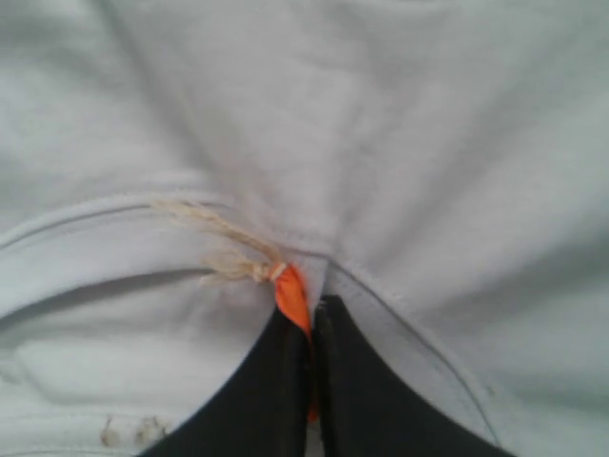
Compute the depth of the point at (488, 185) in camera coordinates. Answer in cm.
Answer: 12
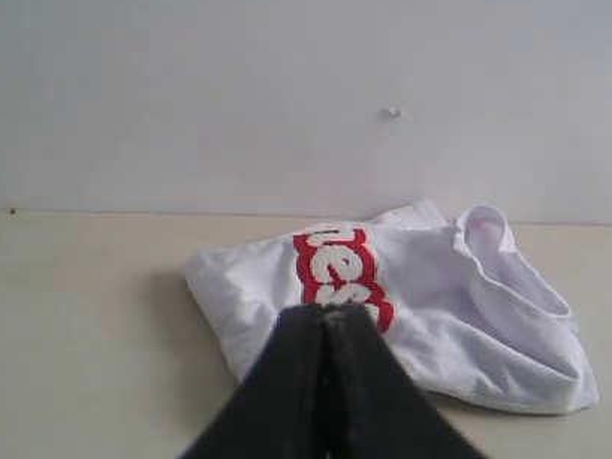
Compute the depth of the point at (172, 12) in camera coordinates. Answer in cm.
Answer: 65
